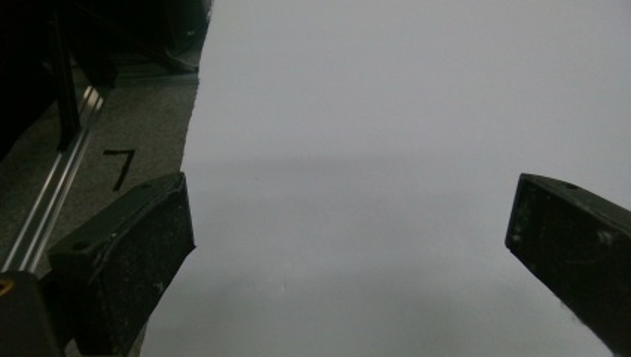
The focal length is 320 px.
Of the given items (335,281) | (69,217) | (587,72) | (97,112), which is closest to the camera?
(335,281)

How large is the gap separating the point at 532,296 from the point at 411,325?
0.060m

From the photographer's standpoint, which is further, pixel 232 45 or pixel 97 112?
pixel 97 112

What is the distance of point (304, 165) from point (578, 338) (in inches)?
6.13

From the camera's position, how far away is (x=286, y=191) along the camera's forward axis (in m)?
0.187

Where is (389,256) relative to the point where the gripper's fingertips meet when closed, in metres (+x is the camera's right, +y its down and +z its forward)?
(0.028, 0.038, 0.053)

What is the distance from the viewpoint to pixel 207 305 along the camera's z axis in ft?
0.498

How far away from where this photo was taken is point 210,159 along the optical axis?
200 millimetres

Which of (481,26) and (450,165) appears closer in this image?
(450,165)

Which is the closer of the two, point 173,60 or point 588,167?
point 588,167

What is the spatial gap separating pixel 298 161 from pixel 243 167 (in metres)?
0.034

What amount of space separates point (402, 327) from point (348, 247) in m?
0.045

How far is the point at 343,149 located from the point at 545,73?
0.169 meters

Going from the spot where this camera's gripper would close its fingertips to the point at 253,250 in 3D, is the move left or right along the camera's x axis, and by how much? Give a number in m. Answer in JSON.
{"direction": "left", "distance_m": 0.042}

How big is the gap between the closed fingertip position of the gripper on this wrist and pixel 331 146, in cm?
9.5

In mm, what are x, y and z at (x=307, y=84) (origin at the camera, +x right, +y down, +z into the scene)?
(-6, -69, 236)

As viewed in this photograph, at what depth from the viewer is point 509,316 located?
0.484 feet

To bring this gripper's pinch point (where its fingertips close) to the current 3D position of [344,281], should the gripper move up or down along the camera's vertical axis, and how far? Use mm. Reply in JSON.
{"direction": "down", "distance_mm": 48}

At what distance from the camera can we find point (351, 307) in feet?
0.496

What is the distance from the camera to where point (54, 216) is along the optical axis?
700 mm

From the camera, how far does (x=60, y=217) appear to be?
27.48 inches

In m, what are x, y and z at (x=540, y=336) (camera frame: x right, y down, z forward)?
(0.100, 0.070, 0.142)

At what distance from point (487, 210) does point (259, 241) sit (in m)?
0.125

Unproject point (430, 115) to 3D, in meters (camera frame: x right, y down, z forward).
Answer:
(0.077, -0.043, 0.216)

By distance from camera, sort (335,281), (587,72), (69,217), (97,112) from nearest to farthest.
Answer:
(335,281) < (587,72) < (69,217) < (97,112)

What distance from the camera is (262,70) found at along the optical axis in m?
0.246

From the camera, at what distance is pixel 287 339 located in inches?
5.65
